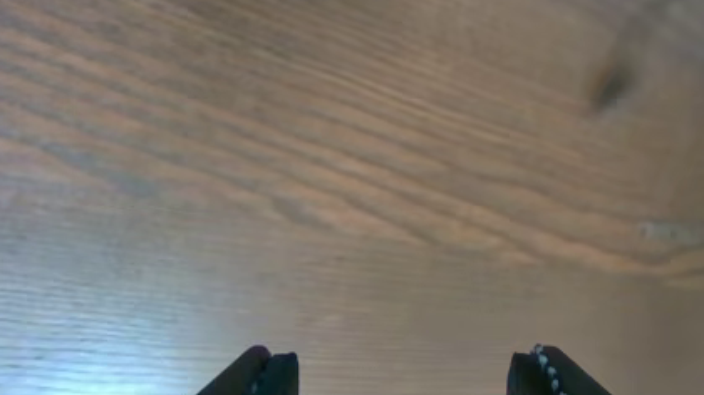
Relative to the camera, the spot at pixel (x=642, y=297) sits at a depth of 44.2 centimetres.
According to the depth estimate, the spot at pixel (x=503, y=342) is 38.6 centimetres from the camera.
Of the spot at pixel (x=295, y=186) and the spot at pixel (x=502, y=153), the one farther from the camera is the spot at pixel (x=502, y=153).
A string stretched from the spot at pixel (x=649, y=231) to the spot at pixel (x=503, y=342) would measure 17.0 centimetres.
